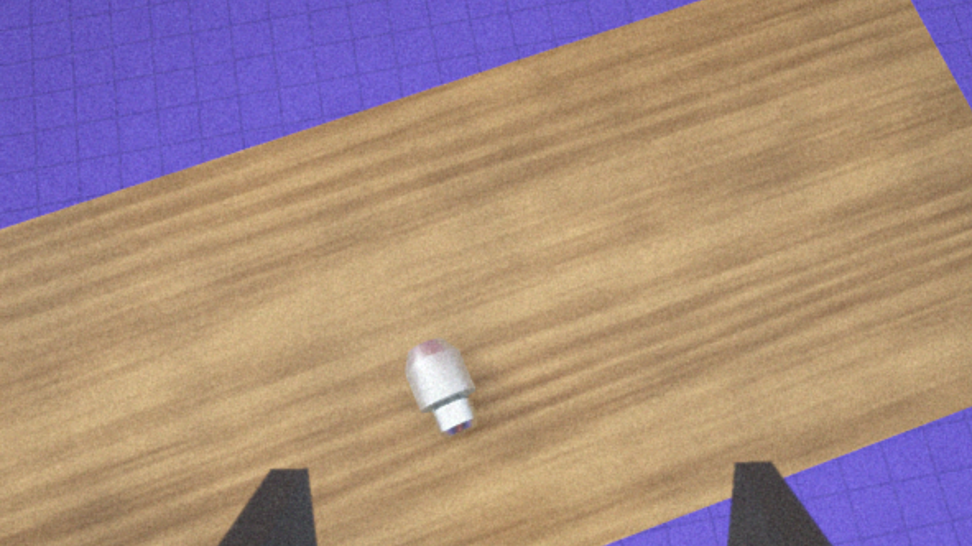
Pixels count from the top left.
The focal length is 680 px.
The approach-axis offset between the TCP and the plug is 5 in.
Depth-wise, along the approach, the spot at pixel (701, 10) lies in front of the fingers by 10 in.
The sideways and vertical offset from the gripper's axis to the spot at pixel (701, 10) is 3 in right and 5 in up.
The lateral correction needed for the plug is to the left.
Measured from the fingertips, the spot at pixel (698, 471) is 7 in away.
